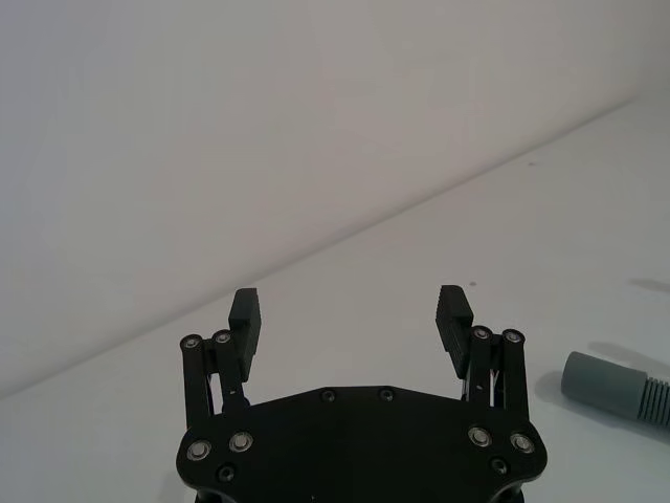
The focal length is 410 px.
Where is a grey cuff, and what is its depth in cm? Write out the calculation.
Position in the image: (612, 385)
Edge pixels: (596, 407), (610, 363)
Apparent span = sqrt((610 - 596)**2 + (407 - 363)**2) = 46 px
Real span ~ 2.5 cm
Distance from the camera = focal length * real span / apparent span = 410 * 2.5 / 46 = 22.3 cm
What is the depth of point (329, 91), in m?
0.39
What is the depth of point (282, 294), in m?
0.39
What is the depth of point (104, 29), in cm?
28.0
